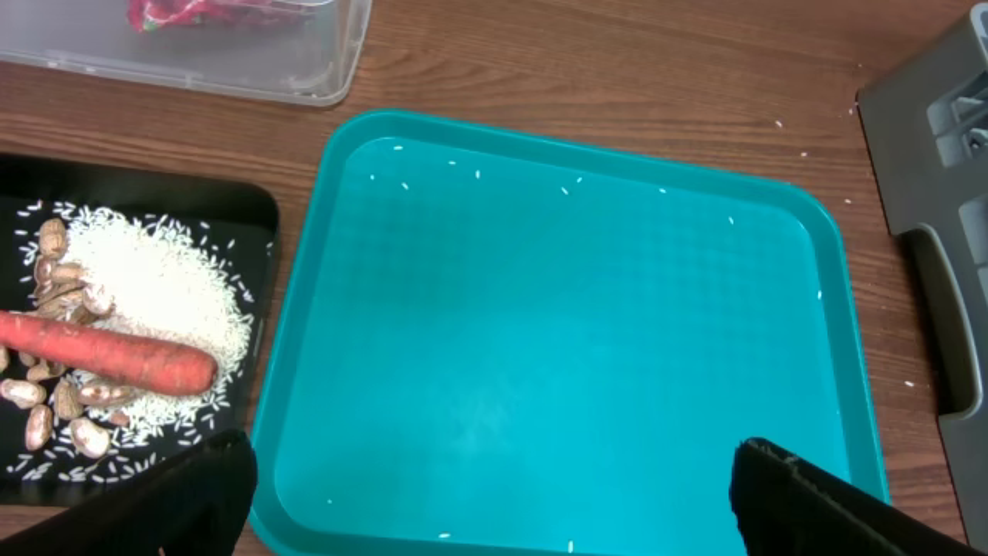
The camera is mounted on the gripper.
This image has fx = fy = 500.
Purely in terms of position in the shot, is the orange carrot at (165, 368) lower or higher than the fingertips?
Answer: higher
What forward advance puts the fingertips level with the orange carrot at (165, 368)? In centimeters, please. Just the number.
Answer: 15.7
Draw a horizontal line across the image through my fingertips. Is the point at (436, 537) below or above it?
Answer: below
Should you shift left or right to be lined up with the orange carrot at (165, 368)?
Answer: left
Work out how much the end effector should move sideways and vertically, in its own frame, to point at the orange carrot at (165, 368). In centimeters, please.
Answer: left by 18.4 and down by 9.5
